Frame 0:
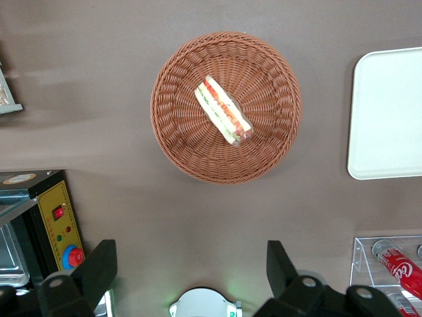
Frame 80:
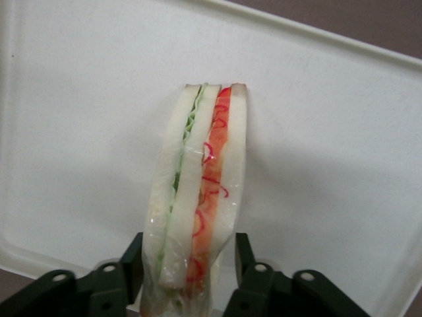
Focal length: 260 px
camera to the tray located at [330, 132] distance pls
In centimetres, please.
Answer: 19.4 centimetres.
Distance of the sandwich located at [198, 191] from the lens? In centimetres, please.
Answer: 13.2 centimetres.
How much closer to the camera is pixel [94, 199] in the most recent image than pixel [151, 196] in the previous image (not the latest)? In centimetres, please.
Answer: 40.6 centimetres.
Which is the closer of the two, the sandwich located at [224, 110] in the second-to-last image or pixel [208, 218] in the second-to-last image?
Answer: The sandwich located at [224, 110] in the second-to-last image.
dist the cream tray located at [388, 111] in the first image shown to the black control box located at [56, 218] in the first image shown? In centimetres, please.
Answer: 76.8 centimetres.
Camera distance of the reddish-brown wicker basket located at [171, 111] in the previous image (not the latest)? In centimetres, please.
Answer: 55.0 centimetres.
